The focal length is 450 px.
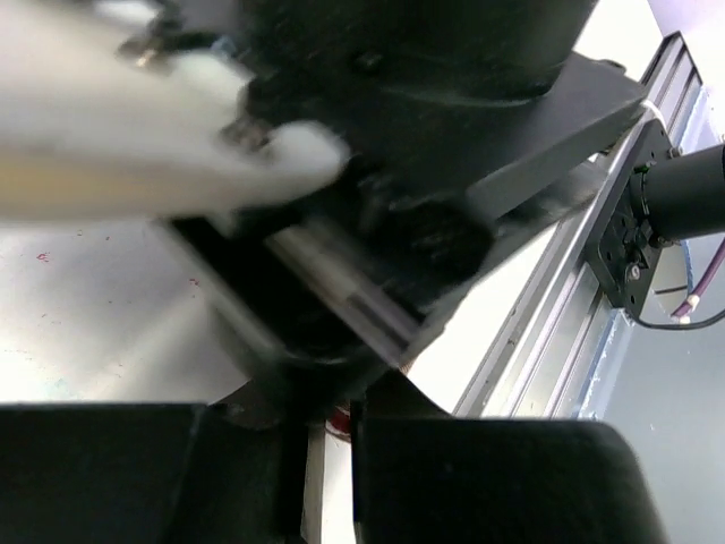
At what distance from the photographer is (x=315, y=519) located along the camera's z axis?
0.239 ft

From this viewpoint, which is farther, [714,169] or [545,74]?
[714,169]

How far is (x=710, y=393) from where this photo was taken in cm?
39.2

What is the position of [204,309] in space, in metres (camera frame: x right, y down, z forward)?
(-0.053, 0.012, 0.151)

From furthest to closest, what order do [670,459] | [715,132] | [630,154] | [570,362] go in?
1. [715,132]
2. [630,154]
3. [670,459]
4. [570,362]

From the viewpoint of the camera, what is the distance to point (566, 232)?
11.64 inches

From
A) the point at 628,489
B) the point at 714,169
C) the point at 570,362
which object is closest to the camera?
the point at 628,489

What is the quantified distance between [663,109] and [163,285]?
0.498 m

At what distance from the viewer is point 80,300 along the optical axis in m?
0.130

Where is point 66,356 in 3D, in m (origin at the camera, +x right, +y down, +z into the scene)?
(-0.085, 0.023, 0.126)

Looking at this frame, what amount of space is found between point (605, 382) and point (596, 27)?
11.90 inches

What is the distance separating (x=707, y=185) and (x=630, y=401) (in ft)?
0.523

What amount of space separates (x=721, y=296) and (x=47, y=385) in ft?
1.856

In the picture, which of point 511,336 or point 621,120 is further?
point 511,336

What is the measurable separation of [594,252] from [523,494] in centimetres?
30.7

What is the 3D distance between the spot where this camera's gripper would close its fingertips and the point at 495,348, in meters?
0.118

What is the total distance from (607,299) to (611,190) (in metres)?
0.088

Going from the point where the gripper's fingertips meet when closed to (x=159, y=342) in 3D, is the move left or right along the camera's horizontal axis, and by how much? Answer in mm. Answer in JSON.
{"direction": "left", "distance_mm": 59}

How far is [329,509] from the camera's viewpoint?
6.3 cm

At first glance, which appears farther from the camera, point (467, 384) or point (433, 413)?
point (467, 384)

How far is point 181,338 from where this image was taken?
145 mm

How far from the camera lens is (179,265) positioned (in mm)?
148

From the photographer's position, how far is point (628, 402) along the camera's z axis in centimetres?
30.1

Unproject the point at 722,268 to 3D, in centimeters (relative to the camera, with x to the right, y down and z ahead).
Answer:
(37.9, -0.7, 46.0)

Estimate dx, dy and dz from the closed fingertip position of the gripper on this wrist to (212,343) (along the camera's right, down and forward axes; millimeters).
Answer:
(-45, 6, 1)

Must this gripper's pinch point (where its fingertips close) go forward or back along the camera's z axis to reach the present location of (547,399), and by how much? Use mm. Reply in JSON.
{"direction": "forward", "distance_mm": 104}

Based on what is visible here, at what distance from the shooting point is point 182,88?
5.4cm
